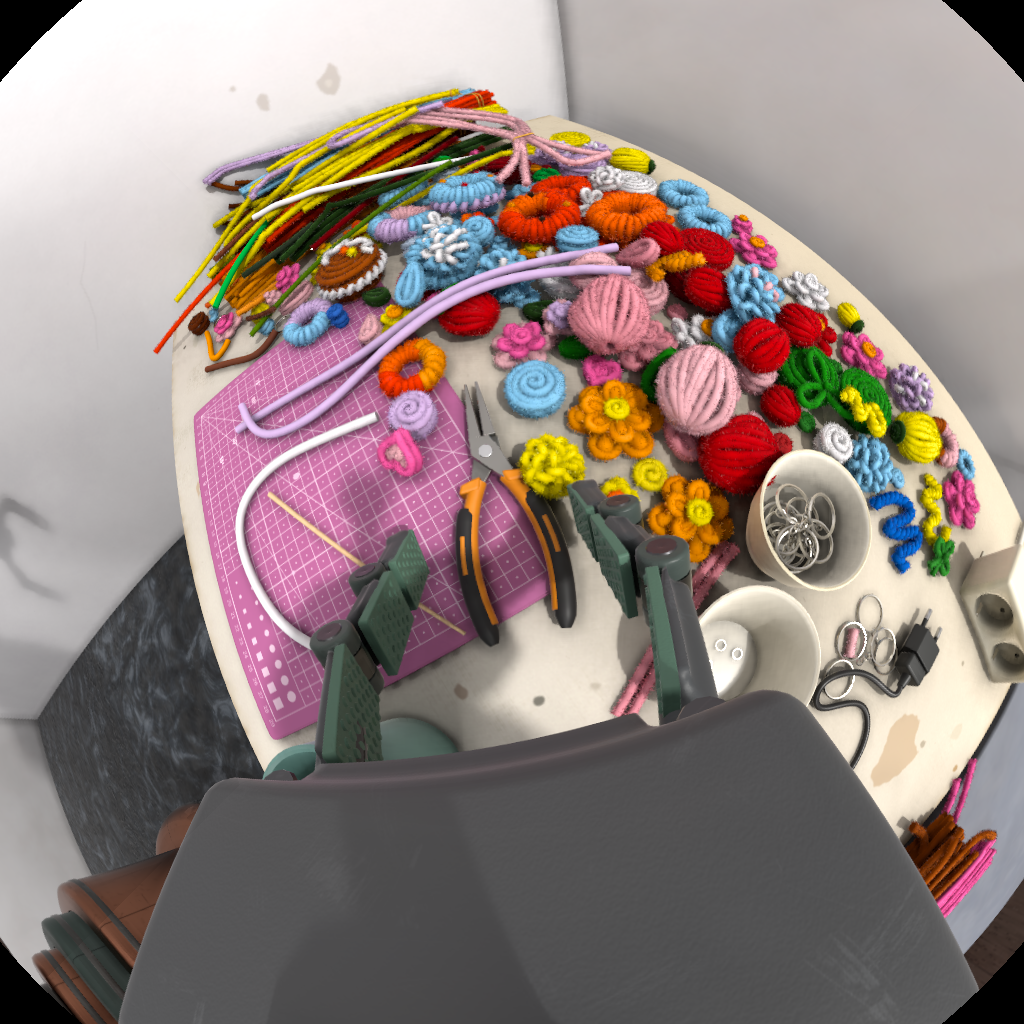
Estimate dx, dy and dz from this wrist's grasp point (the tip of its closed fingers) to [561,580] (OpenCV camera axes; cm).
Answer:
(3.1, 1.8, 2.6)

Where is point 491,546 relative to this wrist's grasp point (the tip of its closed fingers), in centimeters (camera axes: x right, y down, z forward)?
(-0.4, 0.3, 4.7)

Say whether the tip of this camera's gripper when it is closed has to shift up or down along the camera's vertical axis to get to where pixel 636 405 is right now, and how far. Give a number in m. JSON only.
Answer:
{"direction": "up", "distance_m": 0.076}

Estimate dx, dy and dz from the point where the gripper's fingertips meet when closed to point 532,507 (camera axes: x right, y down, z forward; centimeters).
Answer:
(1.7, -1.7, 3.9)

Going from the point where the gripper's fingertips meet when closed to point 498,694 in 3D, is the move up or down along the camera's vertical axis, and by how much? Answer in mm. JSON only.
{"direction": "down", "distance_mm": 80}

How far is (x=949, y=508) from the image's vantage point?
173 mm

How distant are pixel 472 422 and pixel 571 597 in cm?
11.4

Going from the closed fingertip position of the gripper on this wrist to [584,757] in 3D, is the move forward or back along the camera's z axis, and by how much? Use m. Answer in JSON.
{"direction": "back", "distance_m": 0.129}

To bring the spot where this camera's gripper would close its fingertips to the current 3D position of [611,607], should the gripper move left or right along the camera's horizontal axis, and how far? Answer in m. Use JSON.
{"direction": "right", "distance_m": 0.059}

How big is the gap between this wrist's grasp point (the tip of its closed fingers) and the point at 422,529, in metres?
0.071

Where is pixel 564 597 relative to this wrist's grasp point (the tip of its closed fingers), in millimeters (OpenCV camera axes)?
(32, 27, 23)

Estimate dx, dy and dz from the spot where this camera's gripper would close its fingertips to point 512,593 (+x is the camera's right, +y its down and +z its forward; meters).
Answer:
(0.007, 0.027, 0.038)

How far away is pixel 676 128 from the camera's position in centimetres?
32.6

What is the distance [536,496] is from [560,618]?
0.064 m

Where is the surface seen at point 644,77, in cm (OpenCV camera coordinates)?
(17.4, -57.2, 28.4)

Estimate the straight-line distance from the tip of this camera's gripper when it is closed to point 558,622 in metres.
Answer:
0.055

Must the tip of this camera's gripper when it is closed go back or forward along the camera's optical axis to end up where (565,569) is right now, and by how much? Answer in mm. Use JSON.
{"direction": "forward", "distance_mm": 27}

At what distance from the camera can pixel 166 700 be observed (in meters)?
0.630

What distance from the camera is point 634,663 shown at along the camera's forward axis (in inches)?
7.53
